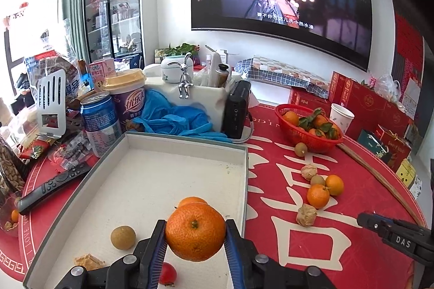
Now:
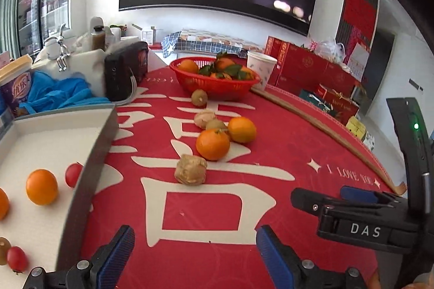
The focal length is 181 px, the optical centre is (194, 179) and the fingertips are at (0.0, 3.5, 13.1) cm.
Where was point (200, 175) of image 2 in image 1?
[313, 220]
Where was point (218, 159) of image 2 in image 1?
[320, 208]
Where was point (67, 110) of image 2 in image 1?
[196, 140]
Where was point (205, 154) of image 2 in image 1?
[313, 204]
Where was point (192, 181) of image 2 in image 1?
[308, 224]
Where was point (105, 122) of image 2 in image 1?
[246, 164]
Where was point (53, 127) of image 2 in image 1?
[178, 152]
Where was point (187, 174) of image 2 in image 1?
[307, 219]
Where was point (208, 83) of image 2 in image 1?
[308, 138]
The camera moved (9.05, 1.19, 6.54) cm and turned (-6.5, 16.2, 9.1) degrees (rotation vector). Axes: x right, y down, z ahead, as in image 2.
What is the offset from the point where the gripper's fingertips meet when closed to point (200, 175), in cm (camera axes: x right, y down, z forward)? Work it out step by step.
Match in image 1: (313, 220)
Lens distortion: too large to triangulate
Depth: about 16.1 cm
Right of the camera = (x - centre x) * depth / focal length = (200 - 194) * 16.1 / 181 = 0.5 cm
Down from the camera = (y - centre y) * depth / focal length = (175 - 179) * 16.1 / 181 = -0.4 cm
Offset = (right, down, depth) - fingertips = (0.5, -0.4, 16.1) - (0.0, 3.5, 13.1) = (0.5, -3.9, 3.0) cm
Between the fingers? no
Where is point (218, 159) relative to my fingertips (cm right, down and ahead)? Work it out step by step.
Match in image 1: (320, 208)
Lens distortion: too large to triangulate
Depth: about 18.7 cm
Right of the camera: about 2.4 cm
Down from the camera: about -2.2 cm
Offset = (right, down, depth) - fingertips = (2.4, -2.2, 18.7) - (0.0, 3.5, 13.1) = (2.4, -5.7, 5.6) cm
Between the fingers? no
